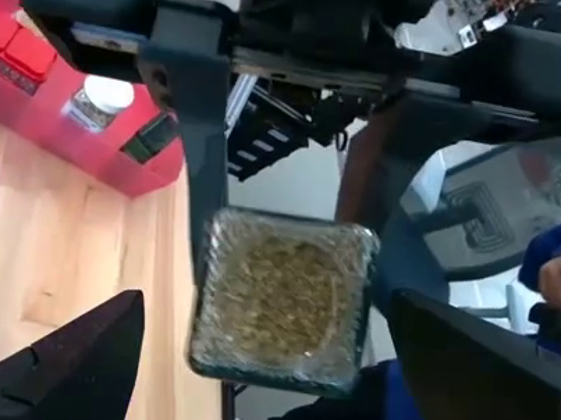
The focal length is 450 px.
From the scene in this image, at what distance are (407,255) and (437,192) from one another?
1.176ft

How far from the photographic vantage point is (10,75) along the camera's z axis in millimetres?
374

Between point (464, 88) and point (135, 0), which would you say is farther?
point (464, 88)

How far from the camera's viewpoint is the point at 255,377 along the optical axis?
10.8 cm

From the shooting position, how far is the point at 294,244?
0.108 m

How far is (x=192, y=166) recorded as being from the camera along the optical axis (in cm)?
14.7

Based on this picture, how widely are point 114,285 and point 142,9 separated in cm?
36.7

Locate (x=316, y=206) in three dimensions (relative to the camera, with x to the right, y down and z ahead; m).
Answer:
(0.186, -0.017, 2.469)

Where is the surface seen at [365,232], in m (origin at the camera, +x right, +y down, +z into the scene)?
(0.020, 0.006, 0.110)

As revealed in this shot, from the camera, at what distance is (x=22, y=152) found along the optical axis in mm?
426

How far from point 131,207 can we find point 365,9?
1.357 feet

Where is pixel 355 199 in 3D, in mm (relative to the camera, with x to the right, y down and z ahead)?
(26, -3, 161)

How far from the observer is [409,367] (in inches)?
3.92

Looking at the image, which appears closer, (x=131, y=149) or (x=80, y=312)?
(x=80, y=312)

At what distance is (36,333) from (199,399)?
0.625ft

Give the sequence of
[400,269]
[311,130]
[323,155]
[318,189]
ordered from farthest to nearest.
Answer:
[323,155] → [318,189] → [400,269] → [311,130]

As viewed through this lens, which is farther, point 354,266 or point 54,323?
point 54,323

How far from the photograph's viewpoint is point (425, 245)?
1906mm

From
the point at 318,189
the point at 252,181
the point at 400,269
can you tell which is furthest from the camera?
the point at 318,189

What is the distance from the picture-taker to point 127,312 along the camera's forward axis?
88mm

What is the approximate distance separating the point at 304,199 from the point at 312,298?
229.0 cm

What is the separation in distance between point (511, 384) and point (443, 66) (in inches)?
4.89

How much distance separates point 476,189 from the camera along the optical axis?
67.70 inches
